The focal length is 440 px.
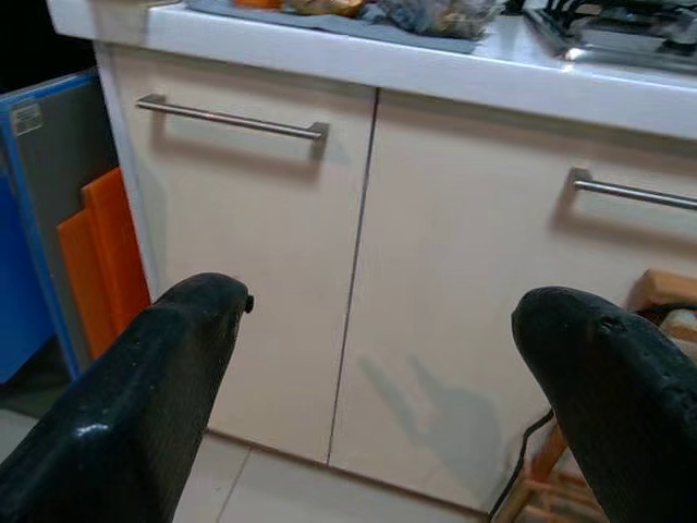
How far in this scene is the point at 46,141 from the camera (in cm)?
46.3

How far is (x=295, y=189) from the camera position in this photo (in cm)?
49.2

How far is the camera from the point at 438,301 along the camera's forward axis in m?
0.526

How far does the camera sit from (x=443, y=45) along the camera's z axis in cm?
38.2

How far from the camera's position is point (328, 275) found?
550 mm

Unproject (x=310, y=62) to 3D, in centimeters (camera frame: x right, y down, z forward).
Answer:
(-3.3, -17.4, 39.7)

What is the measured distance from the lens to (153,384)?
61 mm

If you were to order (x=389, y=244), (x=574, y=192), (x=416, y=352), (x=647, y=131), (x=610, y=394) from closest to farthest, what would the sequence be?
(x=610, y=394), (x=647, y=131), (x=574, y=192), (x=389, y=244), (x=416, y=352)

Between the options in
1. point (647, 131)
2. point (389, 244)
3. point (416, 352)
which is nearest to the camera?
point (647, 131)

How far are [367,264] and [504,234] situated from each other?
15.8 centimetres

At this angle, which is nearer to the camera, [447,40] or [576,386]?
[576,386]

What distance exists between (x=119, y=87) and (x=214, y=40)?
0.139m

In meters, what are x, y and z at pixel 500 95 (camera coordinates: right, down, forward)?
(0.129, -0.135, 0.369)

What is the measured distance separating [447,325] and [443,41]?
317mm

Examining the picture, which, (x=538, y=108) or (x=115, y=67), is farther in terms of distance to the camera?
(x=115, y=67)

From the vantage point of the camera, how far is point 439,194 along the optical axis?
1.479 ft

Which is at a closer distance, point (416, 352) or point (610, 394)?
point (610, 394)

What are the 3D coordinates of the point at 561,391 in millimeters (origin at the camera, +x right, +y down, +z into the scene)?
(42, 27, 86)

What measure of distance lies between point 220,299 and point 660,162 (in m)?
0.420

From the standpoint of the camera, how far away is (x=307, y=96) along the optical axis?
427 mm

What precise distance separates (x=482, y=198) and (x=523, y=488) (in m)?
0.466

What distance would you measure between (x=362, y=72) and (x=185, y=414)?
37.2 centimetres

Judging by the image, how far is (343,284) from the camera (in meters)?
0.553
